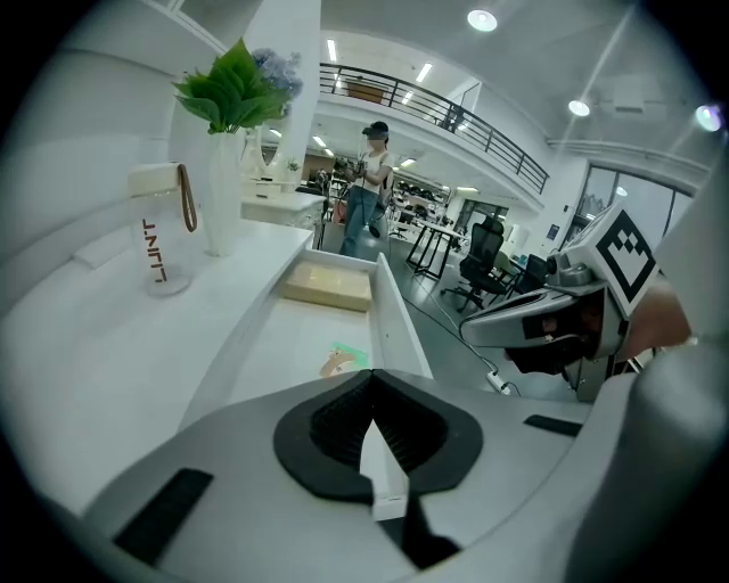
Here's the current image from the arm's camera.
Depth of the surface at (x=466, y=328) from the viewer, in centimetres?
15.5 cm.
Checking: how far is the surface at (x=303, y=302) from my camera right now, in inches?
16.4 in.
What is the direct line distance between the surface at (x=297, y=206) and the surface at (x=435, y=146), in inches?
167.9 in.
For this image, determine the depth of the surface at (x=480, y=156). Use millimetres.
3271 mm.
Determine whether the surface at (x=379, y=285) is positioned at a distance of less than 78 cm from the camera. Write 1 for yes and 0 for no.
1
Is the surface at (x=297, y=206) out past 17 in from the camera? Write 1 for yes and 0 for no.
1
